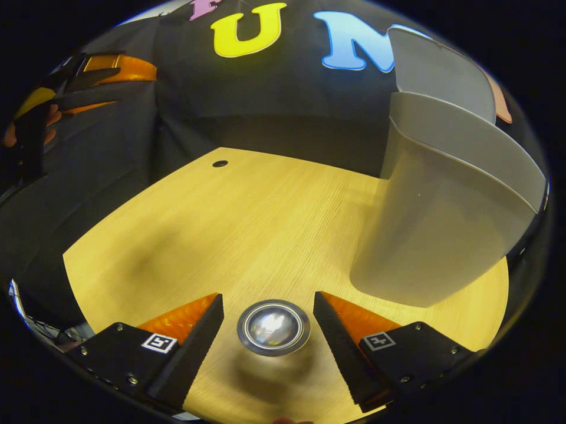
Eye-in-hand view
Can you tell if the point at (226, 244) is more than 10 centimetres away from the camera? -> yep
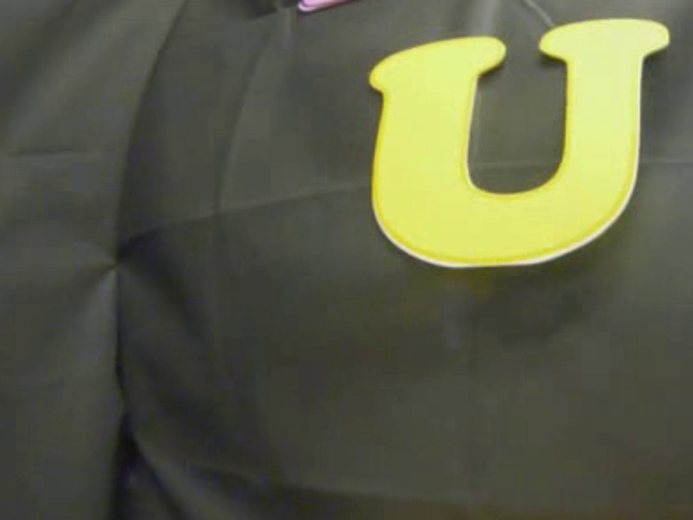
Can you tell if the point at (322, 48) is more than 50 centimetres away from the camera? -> yep
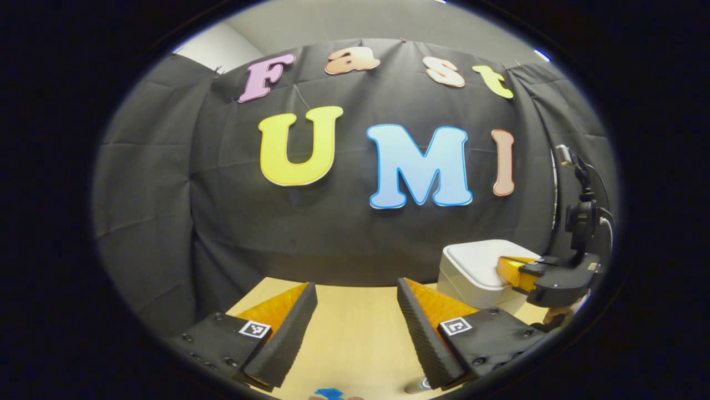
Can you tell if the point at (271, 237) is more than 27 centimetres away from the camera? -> yep
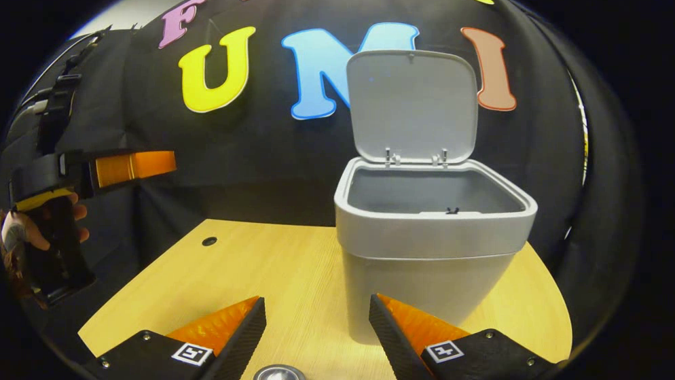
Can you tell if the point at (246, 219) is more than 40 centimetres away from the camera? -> yep
